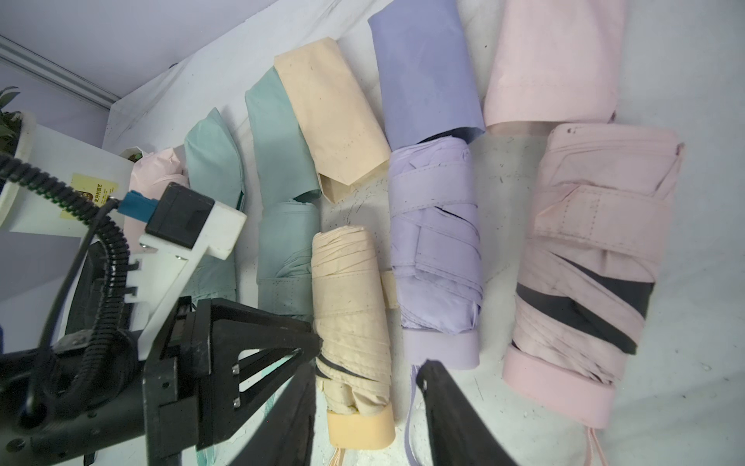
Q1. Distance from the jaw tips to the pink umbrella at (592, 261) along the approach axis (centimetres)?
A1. roughly 6.3 centimetres

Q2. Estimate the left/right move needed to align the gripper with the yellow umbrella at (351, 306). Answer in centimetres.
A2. left by 1.4 centimetres

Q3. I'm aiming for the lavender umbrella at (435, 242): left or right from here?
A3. right

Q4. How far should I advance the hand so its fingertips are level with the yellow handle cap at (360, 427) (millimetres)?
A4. roughly 48 millimetres

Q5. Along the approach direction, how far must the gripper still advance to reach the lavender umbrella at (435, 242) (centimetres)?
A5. roughly 10.1 centimetres

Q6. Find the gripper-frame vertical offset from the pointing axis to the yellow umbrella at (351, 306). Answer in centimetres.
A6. down by 5.2 centimetres

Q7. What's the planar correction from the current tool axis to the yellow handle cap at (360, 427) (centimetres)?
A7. left by 0.6 centimetres; down by 11.8 centimetres

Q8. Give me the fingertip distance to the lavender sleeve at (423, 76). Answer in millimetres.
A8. roughly 220 millimetres

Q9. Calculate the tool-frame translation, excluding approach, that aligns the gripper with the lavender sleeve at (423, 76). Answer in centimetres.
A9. right by 4.5 centimetres; up by 9.7 centimetres

